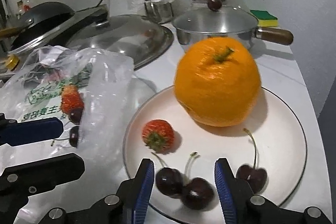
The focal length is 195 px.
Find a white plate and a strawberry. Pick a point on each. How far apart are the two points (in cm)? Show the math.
White plate: pixel (287, 123), depth ≈ 19.5 cm
Strawberry: pixel (157, 134), depth ≈ 18.9 cm
Offset across the image ≈ 14.2 cm
Depth offset = 19.5 − 18.9 = 0.6 cm
Distance = √(offset across the image² + depth offset²) = √(14.2² + 0.6²) = 14.2 cm
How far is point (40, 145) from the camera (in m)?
0.24
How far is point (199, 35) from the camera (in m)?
0.31
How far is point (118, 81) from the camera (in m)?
0.23
